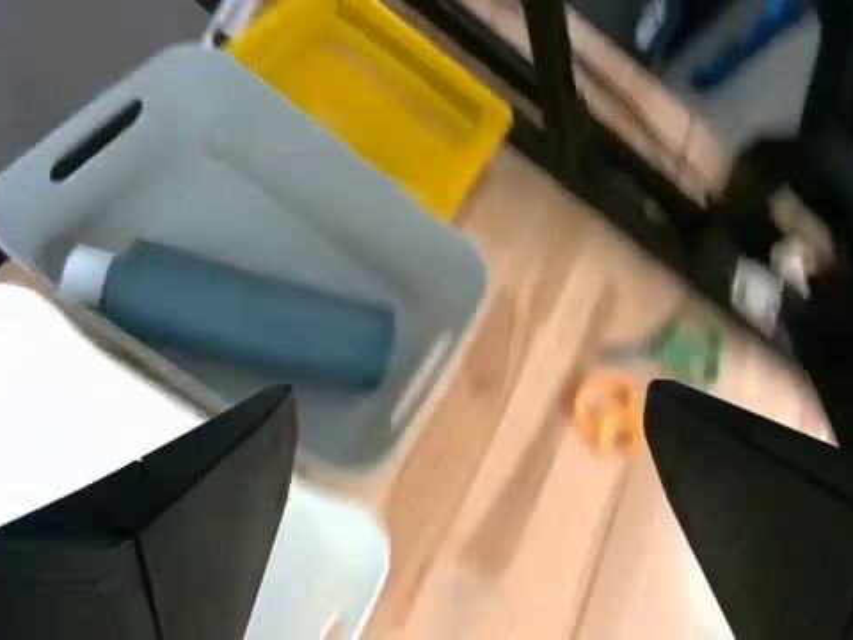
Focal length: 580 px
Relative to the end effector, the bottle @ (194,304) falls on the left.
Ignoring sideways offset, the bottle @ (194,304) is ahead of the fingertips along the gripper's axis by 15.6 cm.
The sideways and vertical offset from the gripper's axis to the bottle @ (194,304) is 11.9 cm left and 3.1 cm down.
